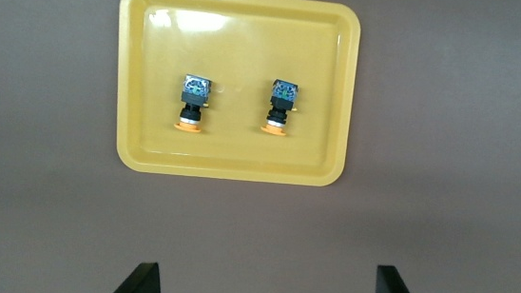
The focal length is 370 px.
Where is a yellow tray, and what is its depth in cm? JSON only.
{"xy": [240, 40], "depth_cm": 54.3}
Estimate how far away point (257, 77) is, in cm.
55.4
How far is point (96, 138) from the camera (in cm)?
55.5
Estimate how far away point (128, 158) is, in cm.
53.5
